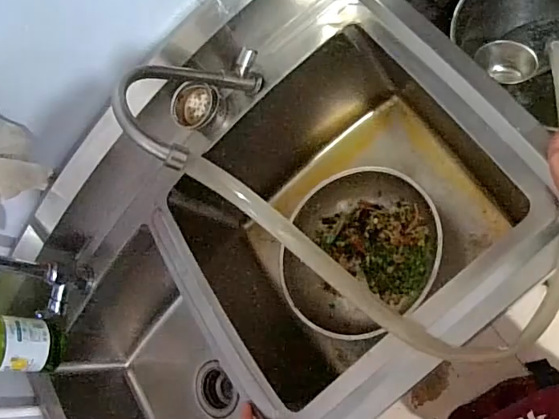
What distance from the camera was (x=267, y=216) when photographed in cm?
56.0

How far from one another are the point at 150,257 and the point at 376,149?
1.594 ft

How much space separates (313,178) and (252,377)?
17.24 inches

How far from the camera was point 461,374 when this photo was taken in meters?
1.29

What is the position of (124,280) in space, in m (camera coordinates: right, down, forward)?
(-0.330, 0.126, 0.990)

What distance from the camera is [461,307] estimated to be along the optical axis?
531 mm

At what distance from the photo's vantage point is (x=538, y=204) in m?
0.51

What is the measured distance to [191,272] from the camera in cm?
72.6

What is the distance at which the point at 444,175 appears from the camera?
81.5 centimetres

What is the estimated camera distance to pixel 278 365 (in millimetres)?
911

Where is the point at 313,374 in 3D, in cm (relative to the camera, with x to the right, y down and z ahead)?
(5.3, 29.9, 87.7)

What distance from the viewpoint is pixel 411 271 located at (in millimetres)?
797

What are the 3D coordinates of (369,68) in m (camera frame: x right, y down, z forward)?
(0.141, -0.246, 0.836)

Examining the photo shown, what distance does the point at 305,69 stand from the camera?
30.48 inches
